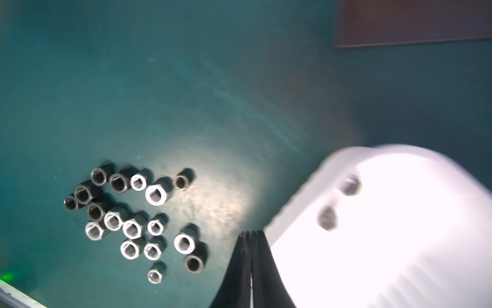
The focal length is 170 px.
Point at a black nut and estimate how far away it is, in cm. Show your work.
Location: (86, 191)
Edge pixels: (75, 199), (95, 185)
Apparent span = √((95 - 75)² + (199 - 185)²) = 24 px
Real span ≈ 2.9 cm
Depth = focal length · real span / apparent span = 170 · 2.9 / 24 = 20.5 cm
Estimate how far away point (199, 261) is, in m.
0.205
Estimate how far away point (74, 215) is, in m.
0.228
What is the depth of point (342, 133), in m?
0.182
